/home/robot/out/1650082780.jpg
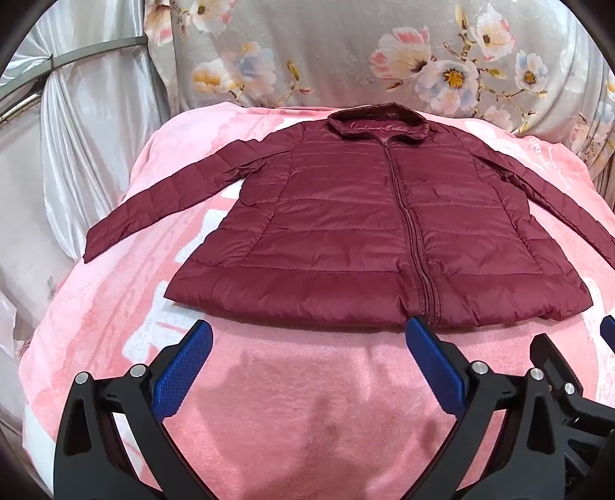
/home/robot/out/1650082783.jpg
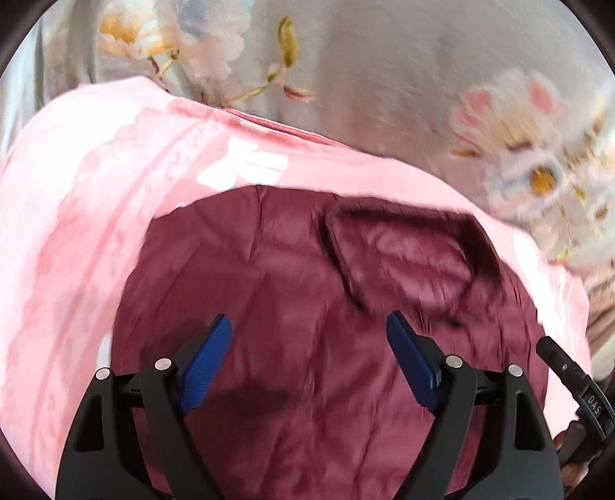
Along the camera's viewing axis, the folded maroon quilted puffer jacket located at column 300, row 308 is 18.1 cm out.
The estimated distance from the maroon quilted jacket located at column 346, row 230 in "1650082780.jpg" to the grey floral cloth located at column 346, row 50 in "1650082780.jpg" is 50.8 cm.
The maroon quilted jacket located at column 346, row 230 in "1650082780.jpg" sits 26.1 cm from the camera.
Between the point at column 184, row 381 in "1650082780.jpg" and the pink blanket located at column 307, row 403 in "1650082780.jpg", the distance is 12.0 cm.
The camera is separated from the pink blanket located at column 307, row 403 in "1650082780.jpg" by 16.0 cm.
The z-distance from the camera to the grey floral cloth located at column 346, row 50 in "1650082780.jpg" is 43.1 cm.
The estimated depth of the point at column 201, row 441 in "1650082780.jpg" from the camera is 13.6 cm.
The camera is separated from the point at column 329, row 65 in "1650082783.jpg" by 22.1 cm.
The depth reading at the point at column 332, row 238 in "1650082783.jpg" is 21.6 cm.
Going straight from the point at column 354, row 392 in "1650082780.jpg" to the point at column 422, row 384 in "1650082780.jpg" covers 5.7 cm.
